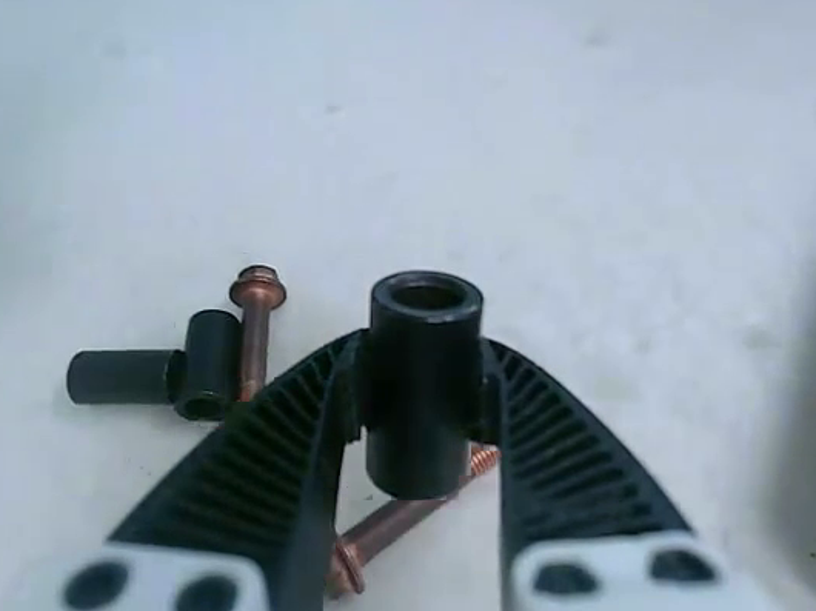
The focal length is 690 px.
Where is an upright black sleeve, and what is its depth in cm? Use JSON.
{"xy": [425, 322], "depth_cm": 11.5}
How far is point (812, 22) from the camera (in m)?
0.387
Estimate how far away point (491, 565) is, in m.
0.199
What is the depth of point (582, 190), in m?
0.302
